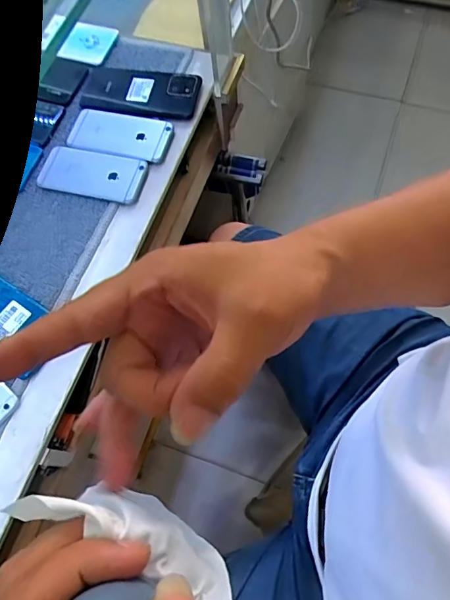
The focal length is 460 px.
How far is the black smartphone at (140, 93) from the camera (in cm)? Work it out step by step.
Edge pixels: (84, 89), (198, 98)
True span parallel to the image plane ≈ 15.7 cm
Span in the image = √((198 − 84)² + (98 − 89)²) = 114 px
Distance = focal length × true span / span in the image = 460 × 15.7 / 114 = 63.4 cm
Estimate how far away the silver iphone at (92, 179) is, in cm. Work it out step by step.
Edge pixels: (43, 164), (143, 184)
True span parallel to the image plane ≈ 13.1 cm
Span in the image = √((143 − 43)² + (184 − 164)²) = 102 px
Distance = focal length × true span / span in the image = 460 × 13.1 / 102 = 59.1 cm
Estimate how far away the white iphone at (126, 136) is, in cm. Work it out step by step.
Edge pixels: (73, 125), (170, 144)
True span parallel to the image plane ≈ 13.0 cm
Span in the image = √((170 − 73)² + (144 − 125)²) = 99 px
Distance = focal length × true span / span in the image = 460 × 13.0 / 99 = 60.4 cm
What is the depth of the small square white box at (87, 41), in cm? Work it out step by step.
Edge pixels: (56, 55), (118, 31)
True span parallel to the image plane ≈ 9.6 cm
Span in the image = √((118 − 56)² + (55 − 31)²) = 66 px
Distance = focal length × true span / span in the image = 460 × 9.6 / 66 = 66.9 cm
